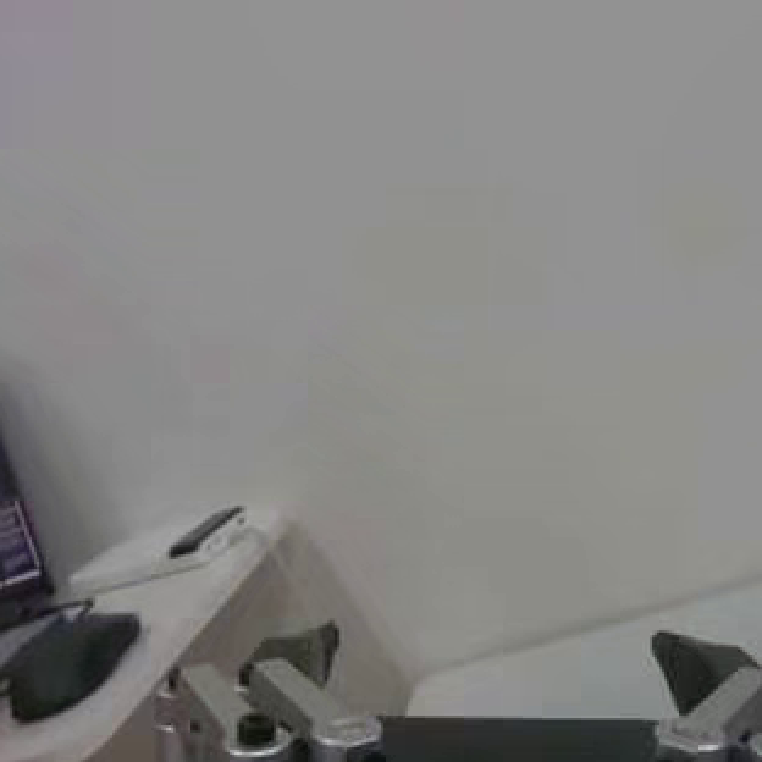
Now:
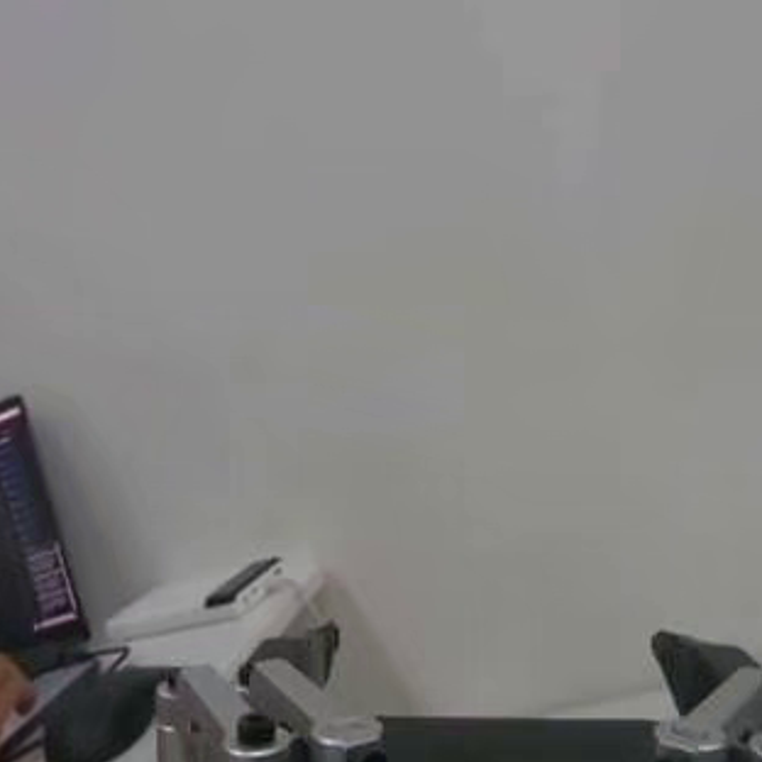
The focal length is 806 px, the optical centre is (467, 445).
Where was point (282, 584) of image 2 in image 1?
[245, 533]
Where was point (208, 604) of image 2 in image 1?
[172, 554]
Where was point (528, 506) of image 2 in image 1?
[488, 448]
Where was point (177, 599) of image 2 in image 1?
[141, 551]
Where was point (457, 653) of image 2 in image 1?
[423, 596]
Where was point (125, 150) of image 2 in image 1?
[66, 94]
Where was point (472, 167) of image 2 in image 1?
[422, 106]
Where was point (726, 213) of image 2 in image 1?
[677, 149]
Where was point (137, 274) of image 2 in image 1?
[85, 224]
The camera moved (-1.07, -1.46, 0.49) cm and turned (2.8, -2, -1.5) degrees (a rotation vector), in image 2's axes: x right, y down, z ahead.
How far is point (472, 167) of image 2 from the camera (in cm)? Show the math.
Match in image 1: (422, 106)
Lens distortion: small
Corrected for the turn = (422, 106) rotated by (-2.8, 2, 1.5) degrees = (459, 151)
Disparity in y = 151 - 167 = -16 px
Pixels from centre = 151 - 445 = -294 px
Depth = (focal length * move down - pixels from centre * move ahead) / disparity = (806 * (-1.46) - (-294) * 0.49) / (-16) = (-1176.76 - (-144.06)) / (-16) = -1032.7 / (-16) = 64.5 cm
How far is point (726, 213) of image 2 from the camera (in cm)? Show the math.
Match in image 1: (677, 149)
Lens distortion: small
Corrected for the turn = (677, 149) rotated by (-2.8, 2, 1.5) degrees = (711, 196)
Disparity in y = 196 - 213 = -17 px
Pixels from centre = 196 - 445 = -249 px
Depth = (focal length * move down - pixels from centre * move ahead) / disparity = (806 * (-1.46) - (-249) * 0.49) / (-17) = (-1176.76 - (-122.01)) / (-17) = -1054.75 / (-17) = 62.0 cm
